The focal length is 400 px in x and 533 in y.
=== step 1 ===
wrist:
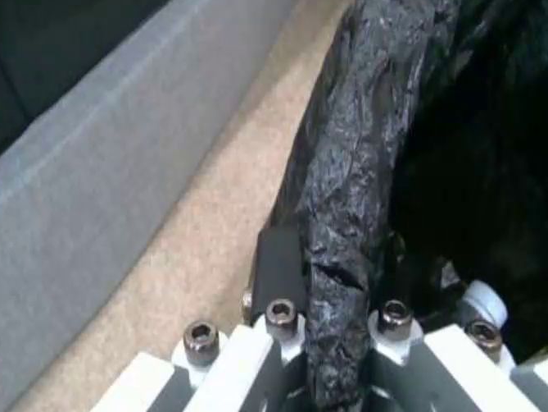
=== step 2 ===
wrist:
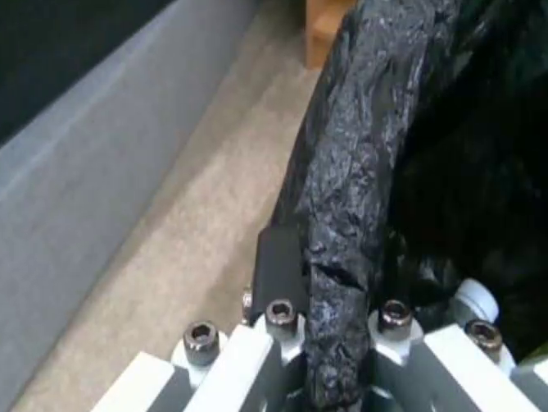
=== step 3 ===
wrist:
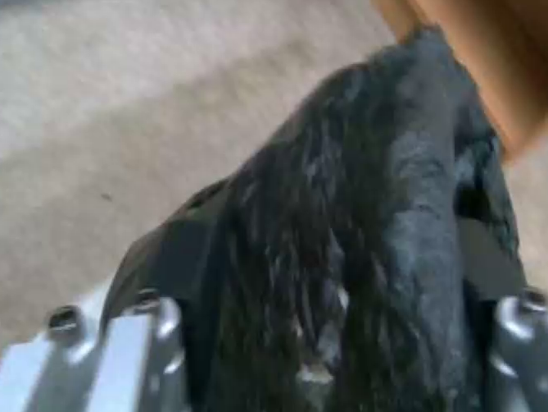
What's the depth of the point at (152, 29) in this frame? 503 mm.
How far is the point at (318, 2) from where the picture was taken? 666 mm.
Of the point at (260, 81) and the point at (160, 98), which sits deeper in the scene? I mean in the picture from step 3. The point at (260, 81).
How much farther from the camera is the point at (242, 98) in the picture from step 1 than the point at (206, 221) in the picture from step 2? 106 mm.
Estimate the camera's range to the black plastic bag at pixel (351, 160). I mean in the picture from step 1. 107 mm.
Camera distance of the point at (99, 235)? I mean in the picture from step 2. 518 mm.
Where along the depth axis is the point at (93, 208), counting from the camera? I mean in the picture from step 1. 452 mm.
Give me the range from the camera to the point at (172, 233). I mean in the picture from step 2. 579 mm.
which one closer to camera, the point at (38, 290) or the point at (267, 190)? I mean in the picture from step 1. The point at (38, 290).
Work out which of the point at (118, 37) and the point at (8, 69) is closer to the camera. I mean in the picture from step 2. The point at (8, 69).
